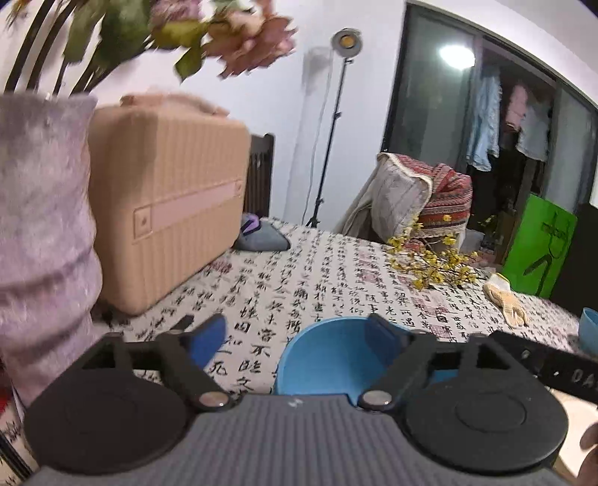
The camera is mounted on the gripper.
| closer to viewer the surface at (417, 62) vs the surface at (274, 84) | surface at (274, 84) |
| the surface at (397, 70) camera range (feet) | 5.4 |
| est. distance the surface at (455, 72) to the surface at (397, 70) (feet) | 1.7 |
| estimated depth of the surface at (278, 310) (feet) | 1.2 |
| the surface at (403, 130) range from camera (feet) | 6.0 |
| the surface at (394, 143) camera range (feet) | 6.1 |
| the surface at (403, 130) to the surface at (274, 84) dist (feet) | 3.9 |
| the surface at (455, 72) camera range (feet) | 5.3 |
